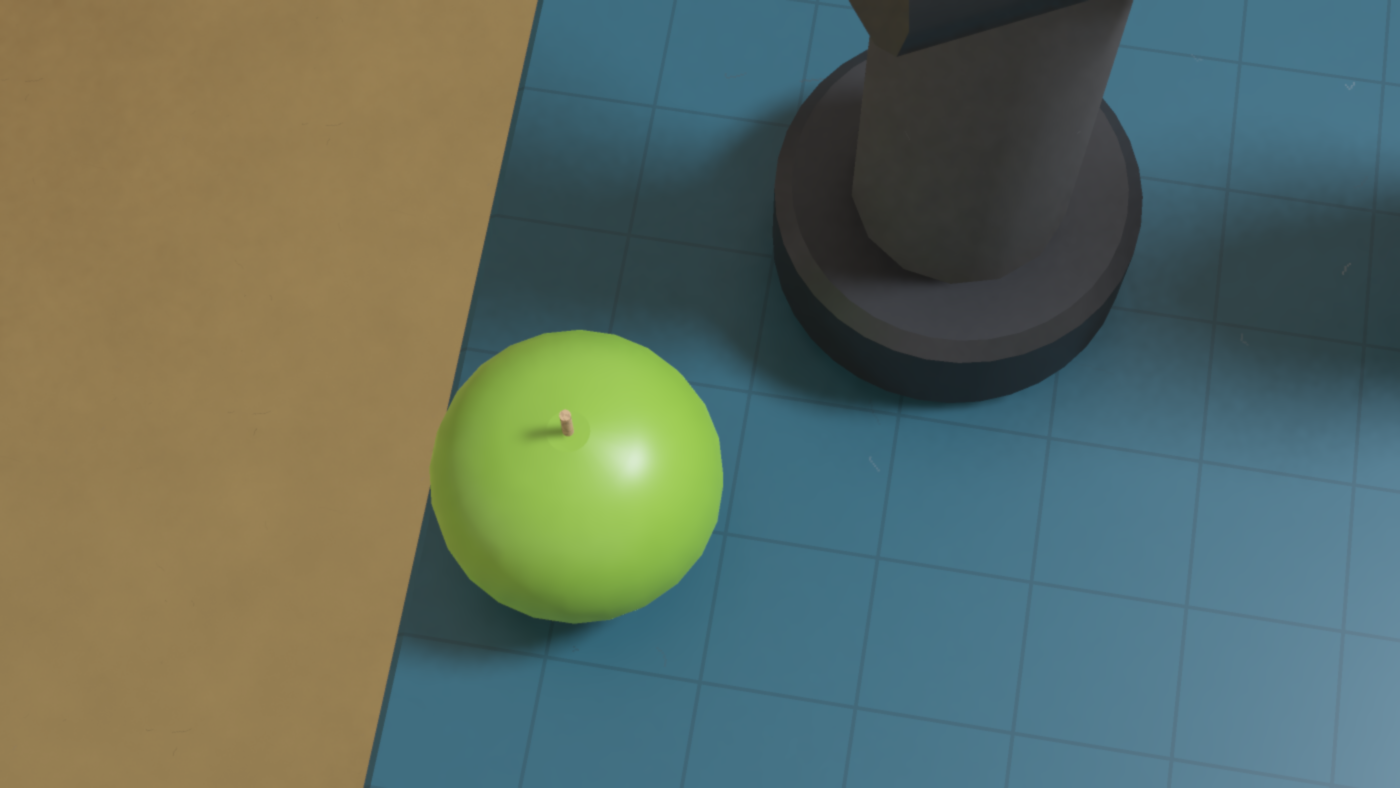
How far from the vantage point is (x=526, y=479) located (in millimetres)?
501

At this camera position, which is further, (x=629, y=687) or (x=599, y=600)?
(x=629, y=687)

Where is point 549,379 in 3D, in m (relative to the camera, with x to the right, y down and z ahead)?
(-0.033, -0.003, 0.510)

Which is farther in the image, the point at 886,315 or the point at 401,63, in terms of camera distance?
the point at 401,63

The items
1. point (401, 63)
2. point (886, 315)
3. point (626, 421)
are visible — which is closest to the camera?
point (626, 421)

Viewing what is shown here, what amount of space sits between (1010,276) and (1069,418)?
0.149 ft

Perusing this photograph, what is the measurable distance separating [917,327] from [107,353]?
92.6cm

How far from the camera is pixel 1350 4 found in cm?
60.9

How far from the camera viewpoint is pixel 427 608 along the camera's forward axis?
554 millimetres

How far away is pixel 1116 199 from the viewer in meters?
0.551

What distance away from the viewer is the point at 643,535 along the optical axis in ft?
1.659

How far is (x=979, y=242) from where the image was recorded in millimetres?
523

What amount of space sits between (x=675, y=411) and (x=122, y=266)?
0.947m

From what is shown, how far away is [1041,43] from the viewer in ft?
1.439

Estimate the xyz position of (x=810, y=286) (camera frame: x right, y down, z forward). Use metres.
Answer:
(0.026, -0.026, 0.548)

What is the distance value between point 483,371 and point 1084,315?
14.2 centimetres

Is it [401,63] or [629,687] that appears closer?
[629,687]

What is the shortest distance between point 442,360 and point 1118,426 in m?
0.841

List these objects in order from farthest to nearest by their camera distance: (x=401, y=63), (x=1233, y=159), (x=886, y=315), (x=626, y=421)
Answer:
(x=401, y=63), (x=1233, y=159), (x=886, y=315), (x=626, y=421)

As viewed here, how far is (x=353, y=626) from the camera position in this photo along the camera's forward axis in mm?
1312

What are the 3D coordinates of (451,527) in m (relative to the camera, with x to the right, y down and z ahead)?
(-0.056, 0.030, 0.515)

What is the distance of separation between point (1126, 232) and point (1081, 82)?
93 mm

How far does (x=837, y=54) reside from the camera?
60.6 centimetres
